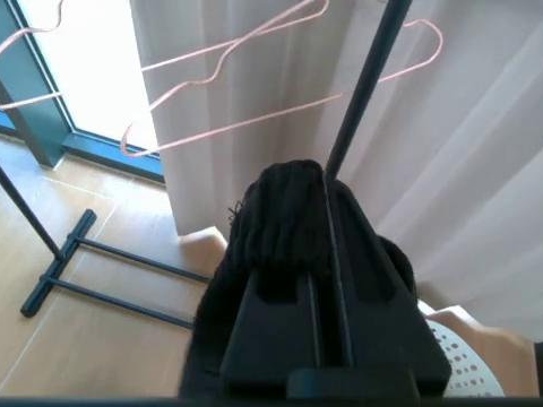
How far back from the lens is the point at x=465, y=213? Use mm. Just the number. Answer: 845
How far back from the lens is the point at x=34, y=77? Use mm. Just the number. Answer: 1256
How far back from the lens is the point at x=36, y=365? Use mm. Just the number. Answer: 1127
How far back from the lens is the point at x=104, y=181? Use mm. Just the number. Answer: 1483
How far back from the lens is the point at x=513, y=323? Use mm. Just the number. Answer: 1268
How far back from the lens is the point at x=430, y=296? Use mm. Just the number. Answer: 1265
